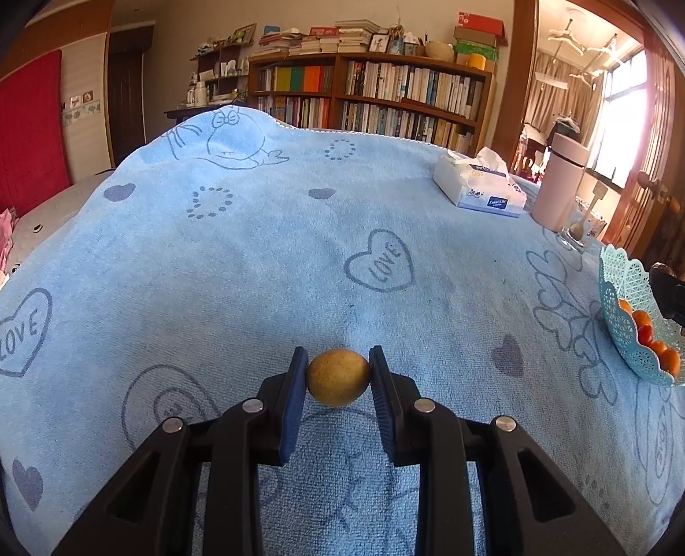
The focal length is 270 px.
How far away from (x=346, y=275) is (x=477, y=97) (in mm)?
1267

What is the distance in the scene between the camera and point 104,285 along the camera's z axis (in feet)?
0.467

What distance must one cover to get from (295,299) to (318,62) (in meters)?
1.707

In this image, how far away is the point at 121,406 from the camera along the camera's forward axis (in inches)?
3.90

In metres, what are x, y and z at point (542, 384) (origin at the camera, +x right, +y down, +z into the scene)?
(0.145, 0.076, 0.145)

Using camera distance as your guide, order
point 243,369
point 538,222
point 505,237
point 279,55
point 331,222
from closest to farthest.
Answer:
point 243,369 < point 331,222 < point 505,237 < point 538,222 < point 279,55

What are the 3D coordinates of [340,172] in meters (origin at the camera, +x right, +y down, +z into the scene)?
(-0.003, -0.146, 0.356)

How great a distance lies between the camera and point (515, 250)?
267mm

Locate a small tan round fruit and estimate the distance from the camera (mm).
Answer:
(338, 377), 105 mm

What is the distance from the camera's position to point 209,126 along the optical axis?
0.295 meters

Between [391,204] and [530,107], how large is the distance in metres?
5.267

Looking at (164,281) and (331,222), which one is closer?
(164,281)

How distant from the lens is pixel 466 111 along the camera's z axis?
0.997 meters

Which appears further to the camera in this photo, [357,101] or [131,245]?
[357,101]

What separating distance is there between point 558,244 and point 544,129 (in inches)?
196.87

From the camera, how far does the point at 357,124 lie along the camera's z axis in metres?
1.367

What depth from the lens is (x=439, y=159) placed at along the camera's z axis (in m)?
0.365

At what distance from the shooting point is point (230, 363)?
13.8 cm
